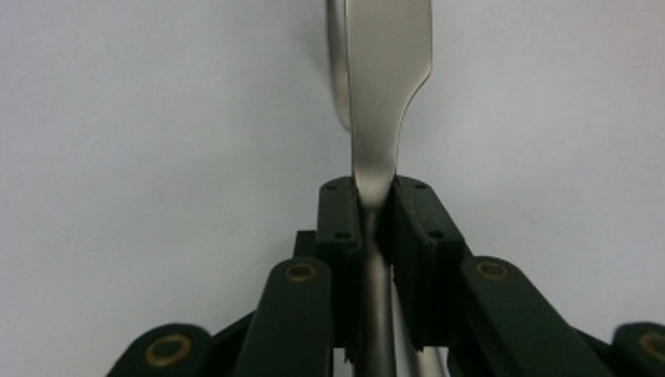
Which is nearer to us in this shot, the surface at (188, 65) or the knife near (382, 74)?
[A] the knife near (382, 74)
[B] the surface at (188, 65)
A
